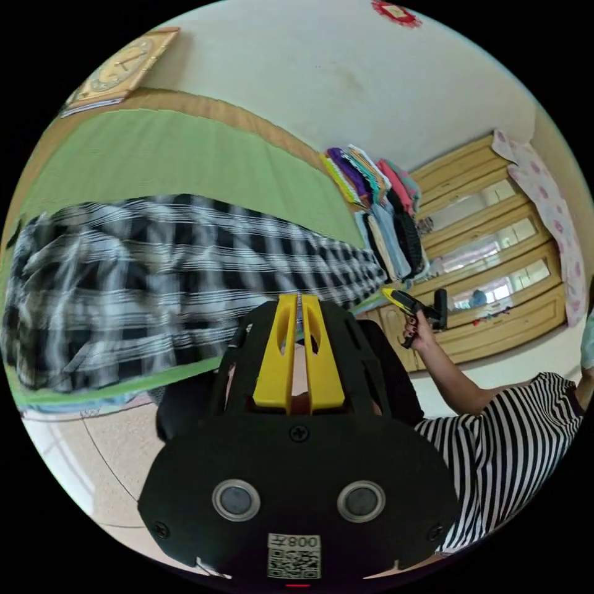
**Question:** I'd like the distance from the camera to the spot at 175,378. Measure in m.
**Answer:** Approximately 0.185 metres.

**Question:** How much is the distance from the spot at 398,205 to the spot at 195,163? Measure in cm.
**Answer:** Approximately 133.6 centimetres.

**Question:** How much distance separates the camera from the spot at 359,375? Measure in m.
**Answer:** Approximately 0.071 metres.

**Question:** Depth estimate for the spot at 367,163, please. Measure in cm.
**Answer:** Approximately 83.7 centimetres.

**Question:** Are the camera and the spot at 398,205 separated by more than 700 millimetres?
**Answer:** Yes.

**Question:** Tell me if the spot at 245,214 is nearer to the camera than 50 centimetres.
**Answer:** Yes.

